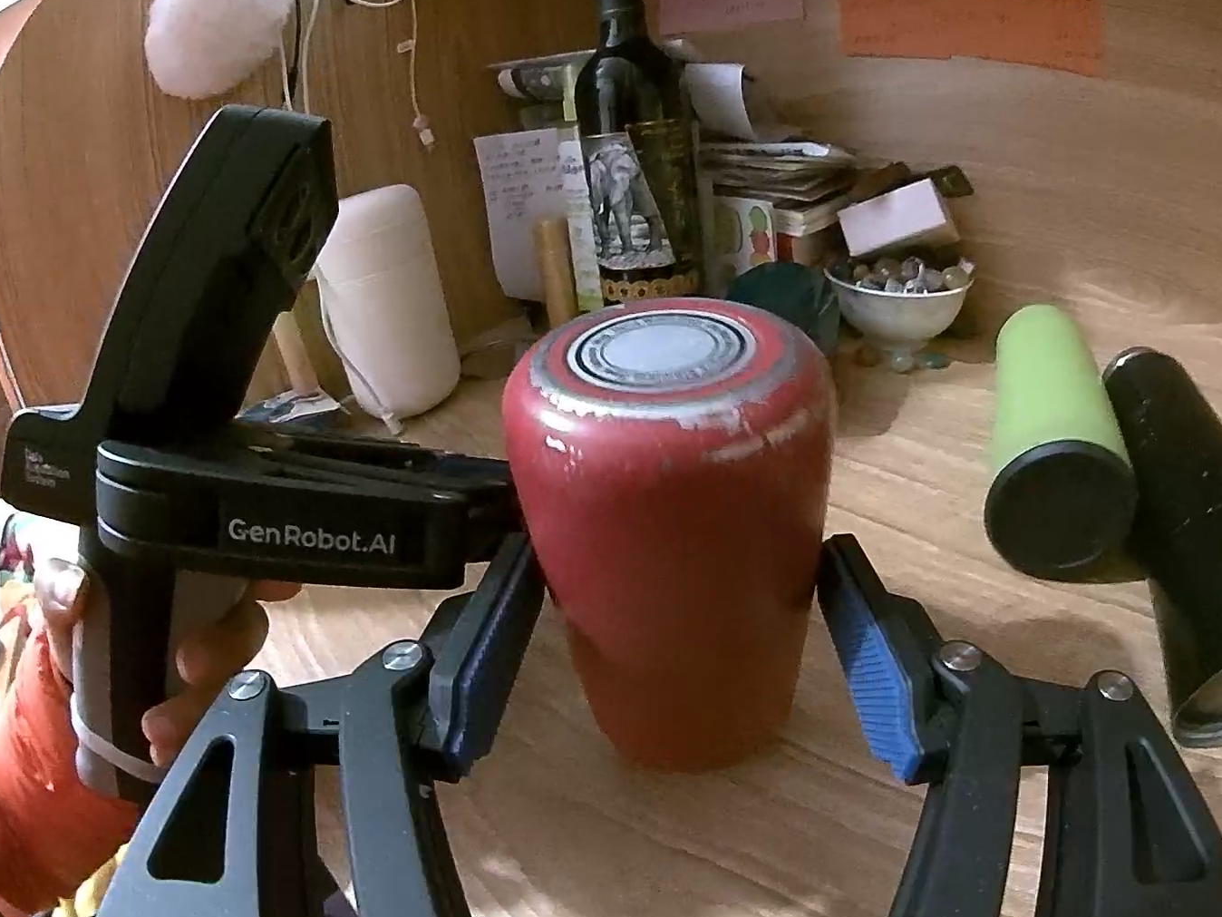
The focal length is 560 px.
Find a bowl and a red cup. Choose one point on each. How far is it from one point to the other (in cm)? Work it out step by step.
Bowl: pixel (896, 324), depth ≈ 34.7 cm
Red cup: pixel (669, 434), depth ≈ 7.9 cm
Gap across the image ≈ 15.8 cm
Depth gap = 34.7 − 7.9 = 26.8 cm
Total distance = √(gap across the image² + depth gap²) = √(15.8² + 26.8²) = 31.1 cm
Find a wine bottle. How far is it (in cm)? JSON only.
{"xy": [634, 119], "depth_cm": 29.9}
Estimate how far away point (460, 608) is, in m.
0.094
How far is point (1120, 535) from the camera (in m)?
0.159
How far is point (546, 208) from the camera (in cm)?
42.1
